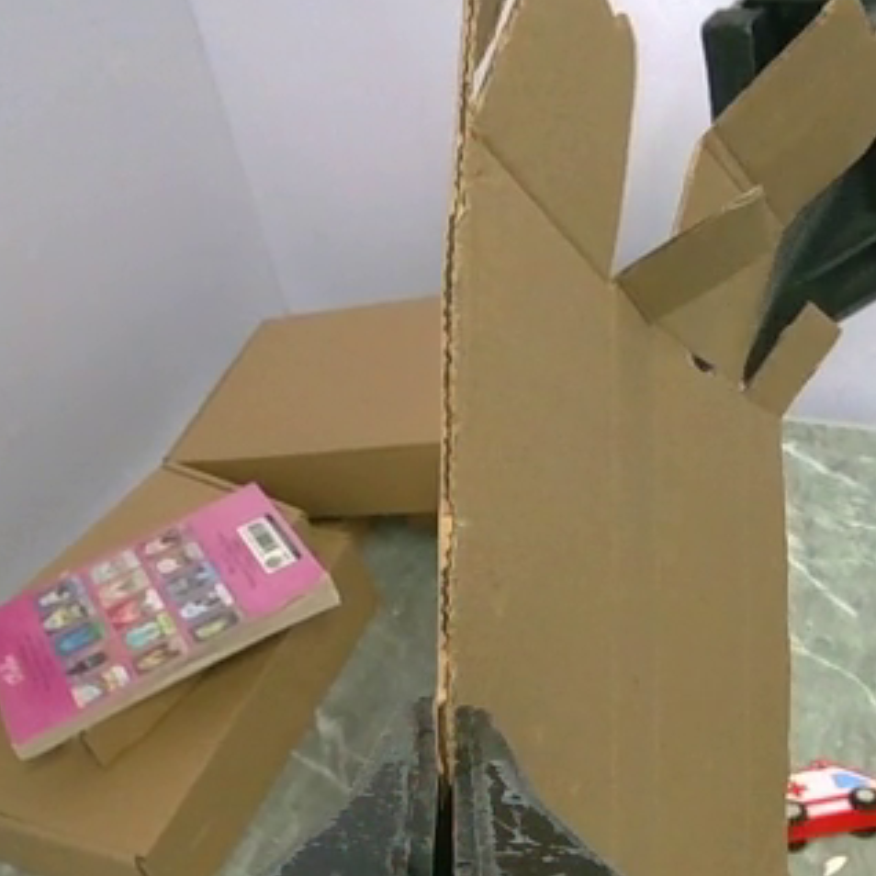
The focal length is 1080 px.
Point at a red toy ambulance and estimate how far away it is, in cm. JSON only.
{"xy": [833, 797], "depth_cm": 56.9}
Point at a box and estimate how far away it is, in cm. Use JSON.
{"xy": [141, 830], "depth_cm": 57.9}
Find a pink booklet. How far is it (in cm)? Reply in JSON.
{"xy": [166, 604], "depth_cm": 64.4}
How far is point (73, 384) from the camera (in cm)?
81.8
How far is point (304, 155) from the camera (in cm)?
90.0
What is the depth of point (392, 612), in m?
0.750
